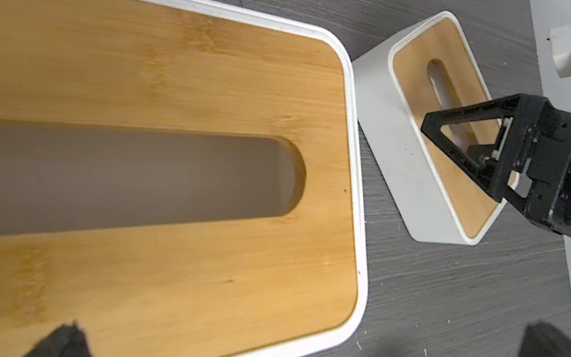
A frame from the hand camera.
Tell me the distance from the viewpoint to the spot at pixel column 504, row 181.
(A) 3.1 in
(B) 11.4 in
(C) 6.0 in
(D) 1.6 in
(B) 11.4 in
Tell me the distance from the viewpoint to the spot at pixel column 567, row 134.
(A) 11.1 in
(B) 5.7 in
(A) 11.1 in
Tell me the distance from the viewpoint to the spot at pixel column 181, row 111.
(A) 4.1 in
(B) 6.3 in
(B) 6.3 in
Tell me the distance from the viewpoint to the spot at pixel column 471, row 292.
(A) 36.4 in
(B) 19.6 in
(B) 19.6 in
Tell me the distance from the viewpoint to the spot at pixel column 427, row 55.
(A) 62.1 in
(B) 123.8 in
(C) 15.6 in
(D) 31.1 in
(C) 15.6 in
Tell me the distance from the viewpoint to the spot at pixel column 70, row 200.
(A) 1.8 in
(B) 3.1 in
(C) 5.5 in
(C) 5.5 in
